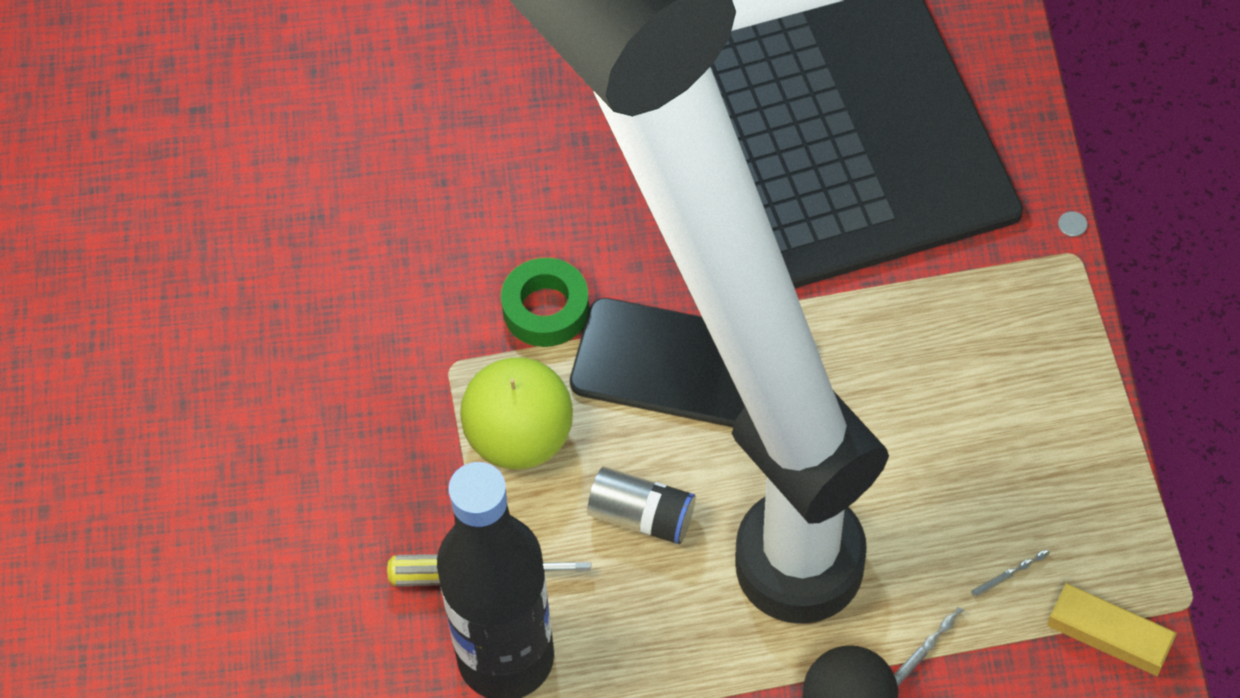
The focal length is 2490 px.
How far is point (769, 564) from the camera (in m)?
1.515
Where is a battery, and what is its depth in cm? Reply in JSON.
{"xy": [640, 505], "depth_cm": 154.1}
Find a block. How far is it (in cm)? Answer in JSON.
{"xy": [1112, 629], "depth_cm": 150.7}
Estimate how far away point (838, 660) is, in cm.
146.3
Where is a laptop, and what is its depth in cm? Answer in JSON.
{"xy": [861, 136], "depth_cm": 169.6}
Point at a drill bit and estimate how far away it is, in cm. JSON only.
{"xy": [1008, 574], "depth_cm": 154.2}
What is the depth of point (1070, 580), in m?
1.542
